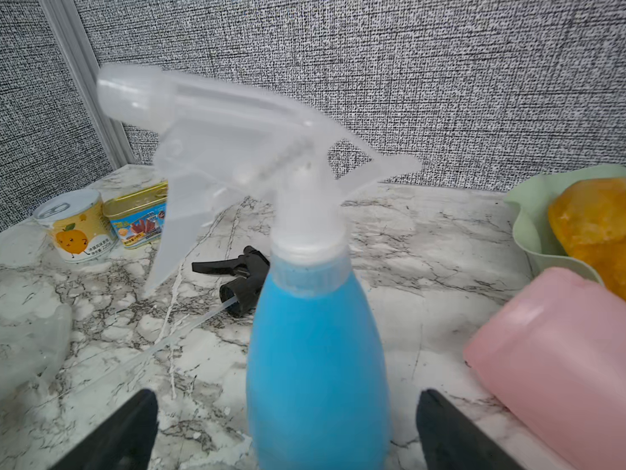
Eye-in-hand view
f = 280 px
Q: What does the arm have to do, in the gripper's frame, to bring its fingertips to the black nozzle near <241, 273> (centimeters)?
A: 5.5 cm to the left / 7.2 cm down / 20.0 cm forward
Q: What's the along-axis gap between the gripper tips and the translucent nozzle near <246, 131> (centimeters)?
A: Roughly 2.9 cm
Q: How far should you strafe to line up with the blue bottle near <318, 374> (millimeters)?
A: 10 mm to the right
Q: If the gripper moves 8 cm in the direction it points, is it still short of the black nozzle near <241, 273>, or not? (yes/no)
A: Yes
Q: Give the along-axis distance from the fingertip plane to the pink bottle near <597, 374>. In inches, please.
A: Roughly 1.5 in
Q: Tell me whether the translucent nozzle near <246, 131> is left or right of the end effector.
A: Left
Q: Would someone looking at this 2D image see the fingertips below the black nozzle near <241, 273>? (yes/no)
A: Yes
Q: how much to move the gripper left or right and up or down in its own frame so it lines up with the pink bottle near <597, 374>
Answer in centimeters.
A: 15.0 cm to the right / 2.6 cm down
